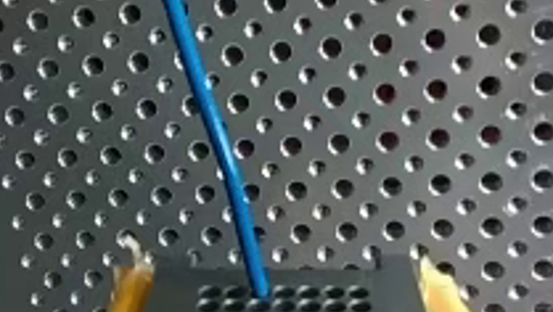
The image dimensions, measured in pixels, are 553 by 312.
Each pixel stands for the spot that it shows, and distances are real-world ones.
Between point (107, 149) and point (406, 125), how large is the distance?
12.9 centimetres

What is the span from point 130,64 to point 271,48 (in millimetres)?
60

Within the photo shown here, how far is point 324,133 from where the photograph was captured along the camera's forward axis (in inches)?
12.90

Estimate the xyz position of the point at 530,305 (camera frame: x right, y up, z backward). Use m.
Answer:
(0.108, -0.064, -0.339)

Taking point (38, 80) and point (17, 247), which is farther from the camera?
point (17, 247)

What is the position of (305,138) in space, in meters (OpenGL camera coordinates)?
(0.012, 0.007, -0.330)

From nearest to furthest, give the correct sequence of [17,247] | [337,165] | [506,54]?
[506,54], [337,165], [17,247]

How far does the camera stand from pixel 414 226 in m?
0.335

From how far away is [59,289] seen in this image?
37.3 cm

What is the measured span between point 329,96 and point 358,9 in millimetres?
38

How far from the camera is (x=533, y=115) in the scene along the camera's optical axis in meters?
0.312

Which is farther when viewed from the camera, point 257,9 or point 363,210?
point 363,210

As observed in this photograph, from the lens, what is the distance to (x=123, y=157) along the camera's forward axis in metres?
0.345

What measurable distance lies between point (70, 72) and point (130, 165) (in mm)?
47

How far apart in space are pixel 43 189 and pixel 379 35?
0.163 metres

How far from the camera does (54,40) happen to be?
1.092 feet

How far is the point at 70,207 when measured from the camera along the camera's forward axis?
35.8 cm

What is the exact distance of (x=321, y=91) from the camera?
1.056ft

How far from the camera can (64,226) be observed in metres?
0.362

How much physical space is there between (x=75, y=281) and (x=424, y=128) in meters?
0.176

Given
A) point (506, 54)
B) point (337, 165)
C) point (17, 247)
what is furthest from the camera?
point (17, 247)

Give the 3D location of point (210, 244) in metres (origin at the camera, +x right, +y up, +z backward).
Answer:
(-0.030, -0.040, -0.354)

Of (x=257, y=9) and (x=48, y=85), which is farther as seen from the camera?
(x=48, y=85)
